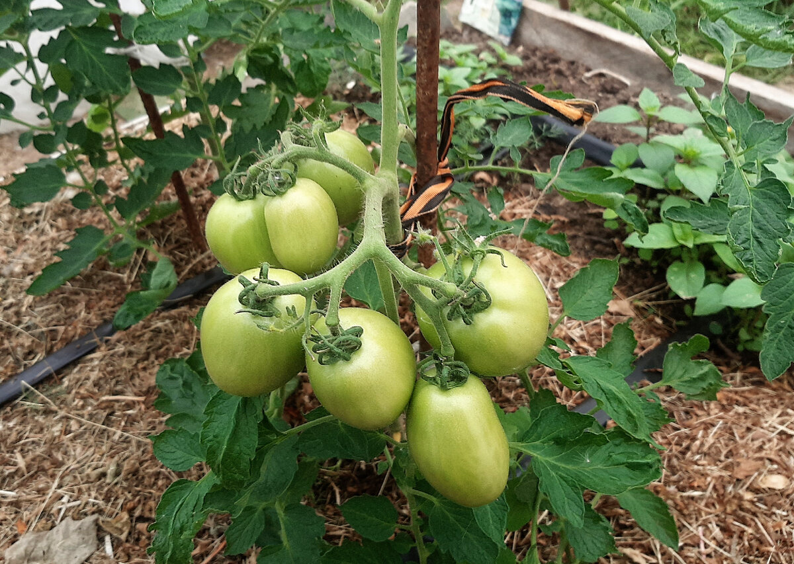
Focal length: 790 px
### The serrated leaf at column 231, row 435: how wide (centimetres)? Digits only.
3.0

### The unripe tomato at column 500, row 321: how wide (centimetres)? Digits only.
6.1

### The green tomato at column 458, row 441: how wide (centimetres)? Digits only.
4.7

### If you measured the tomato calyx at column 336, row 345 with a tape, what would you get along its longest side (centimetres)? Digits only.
2.6

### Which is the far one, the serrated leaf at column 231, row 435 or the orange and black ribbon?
orange and black ribbon

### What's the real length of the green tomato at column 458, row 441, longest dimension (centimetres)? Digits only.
6.9

